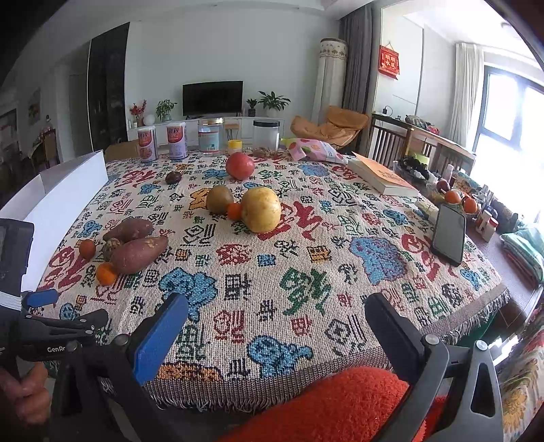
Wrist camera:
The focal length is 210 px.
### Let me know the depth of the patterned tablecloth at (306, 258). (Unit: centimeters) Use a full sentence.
Looking through the camera, the patterned tablecloth at (306, 258) is about 27.9 cm away.

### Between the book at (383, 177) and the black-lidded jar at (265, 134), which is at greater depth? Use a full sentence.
Between the black-lidded jar at (265, 134) and the book at (383, 177), the one that lies farther from the camera is the black-lidded jar.

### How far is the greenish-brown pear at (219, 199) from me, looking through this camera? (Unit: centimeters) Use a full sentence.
The estimated depth of the greenish-brown pear at (219, 199) from the camera is 33.3 cm.

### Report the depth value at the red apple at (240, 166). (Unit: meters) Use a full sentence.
Looking through the camera, the red apple at (240, 166) is about 0.437 m away.

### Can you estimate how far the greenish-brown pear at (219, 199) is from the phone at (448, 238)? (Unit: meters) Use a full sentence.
The phone at (448, 238) and the greenish-brown pear at (219, 199) are 0.440 m apart.

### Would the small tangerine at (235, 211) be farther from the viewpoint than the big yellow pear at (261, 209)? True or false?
true

